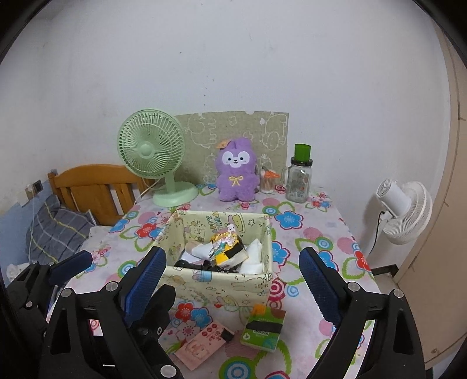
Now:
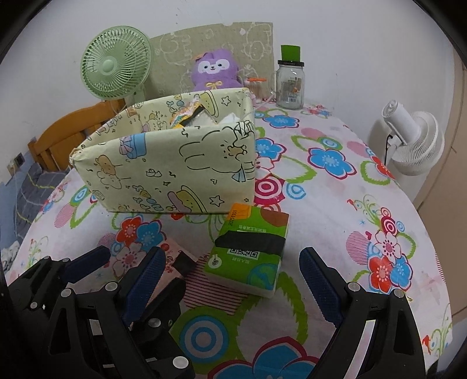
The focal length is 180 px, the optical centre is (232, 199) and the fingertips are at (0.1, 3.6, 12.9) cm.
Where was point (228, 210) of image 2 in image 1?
[251, 305]
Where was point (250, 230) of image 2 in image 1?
[264, 320]
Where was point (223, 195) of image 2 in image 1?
[250, 300]
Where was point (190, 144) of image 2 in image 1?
[238, 282]
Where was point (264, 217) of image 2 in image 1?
[272, 313]
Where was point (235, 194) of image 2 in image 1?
[257, 300]
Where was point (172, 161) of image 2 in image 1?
[225, 286]
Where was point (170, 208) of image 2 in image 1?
[215, 302]
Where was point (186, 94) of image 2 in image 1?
[222, 213]
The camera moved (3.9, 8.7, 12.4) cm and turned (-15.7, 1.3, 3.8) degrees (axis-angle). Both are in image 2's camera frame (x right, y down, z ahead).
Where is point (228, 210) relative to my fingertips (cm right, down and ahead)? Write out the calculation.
In image 1: (251, 305)
Lens distortion: too large to triangulate
Depth by eye ~ 17.8 cm
Right of the camera = (x - centre x) * depth / focal length = (228 - 232) * 17.8 / 180 = -0.4 cm
Down from the camera = (y - centre y) * depth / focal length = (210 - 199) * 17.8 / 180 = 1.1 cm
Offset = (right, down, depth) - fingertips = (-0.4, 1.1, 17.8) - (0.1, 3.6, 12.9) = (-0.5, -2.5, 4.9) cm
Between the fingers? no
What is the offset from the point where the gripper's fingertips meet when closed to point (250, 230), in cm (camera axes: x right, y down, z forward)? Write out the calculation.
In image 1: (264, 320)
Lens distortion: too large to triangulate
Depth by eye ~ 14.3 cm
Right of the camera = (x - centre x) * depth / focal length = (250 - 232) * 14.3 / 180 = 1.4 cm
Down from the camera = (y - centre y) * depth / focal length = (230 - 199) * 14.3 / 180 = 2.5 cm
Offset = (right, down, depth) - fingertips = (1.4, 2.5, 14.3) - (0.1, 3.6, 12.9) = (1.3, -1.1, 1.4) cm
Between the fingers? no
